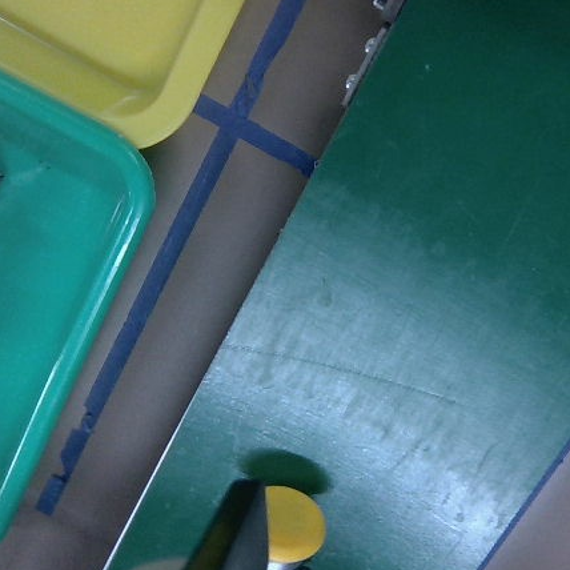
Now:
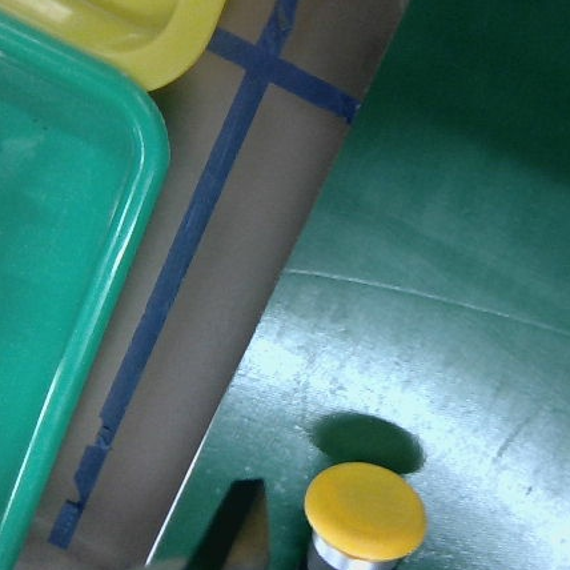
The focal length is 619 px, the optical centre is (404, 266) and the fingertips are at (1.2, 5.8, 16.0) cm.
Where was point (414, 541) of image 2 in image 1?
[316, 546]
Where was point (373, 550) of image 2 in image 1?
[282, 554]
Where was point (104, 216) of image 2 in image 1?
[96, 242]
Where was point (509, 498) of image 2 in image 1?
[391, 513]
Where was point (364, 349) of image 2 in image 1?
[283, 404]
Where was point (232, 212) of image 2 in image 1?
[203, 241]
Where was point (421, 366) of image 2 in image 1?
[326, 417]
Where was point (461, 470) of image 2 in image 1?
[356, 491]
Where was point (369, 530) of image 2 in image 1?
[281, 538]
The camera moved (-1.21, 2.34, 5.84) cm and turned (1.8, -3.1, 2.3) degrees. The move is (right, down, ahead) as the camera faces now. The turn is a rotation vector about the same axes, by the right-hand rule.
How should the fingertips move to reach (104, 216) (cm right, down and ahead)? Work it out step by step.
Match in image 1: (96, 242)
Lens distortion: small
With the camera's turn undone = (96, 242) rotated by (-1.8, 3.1, -2.3) degrees = (137, 273)
Disparity in y = 273 - 216 = 57 px
Pixels from centre = 273 - 266 = 7 px
Depth = (focal length * move down - pixels from centre * move ahead) / disparity = (619 * 2.34 - 7 * 5.84) / 57 = (1448.46 - 40.88) / 57 = 1407.58 / 57 = 24.7 cm
Right of the camera = (x - centre x) * depth / focal length = (104 - 404) * 24.7 / 619 = -12.0 cm
Down from the camera = (y - centre y) * depth / focal length = (216 - 266) * 24.7 / 619 = -2.0 cm
From the fingertips = (right, down, depth) - fingertips = (-12.0, -2.0, 24.7) - (1.2, 5.8, 16.0) = (-13.2, -7.8, 8.7) cm
Between the fingers? no
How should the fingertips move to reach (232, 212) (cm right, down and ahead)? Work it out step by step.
Match in image 1: (203, 241)
Lens distortion: small
With the camera's turn undone = (203, 241) rotated by (-1.8, 3.1, -2.3) degrees = (239, 268)
Disparity in y = 268 - 212 = 56 px
Pixels from centre = 268 - 266 = 2 px
Depth = (focal length * move down - pixels from centre * move ahead) / disparity = (619 * 2.34 - 2 * 5.84) / 56 = (1448.46 - 11.68) / 56 = 1436.78 / 56 = 25.7 cm
Right of the camera = (x - centre x) * depth / focal length = (232 - 404) * 25.7 / 619 = -7.1 cm
Down from the camera = (y - centre y) * depth / focal length = (212 - 266) * 25.7 / 619 = -2.2 cm
From the fingertips = (right, down, depth) - fingertips = (-7.1, -2.2, 25.7) - (1.2, 5.8, 16.0) = (-8.3, -8.0, 9.7) cm
Between the fingers? no
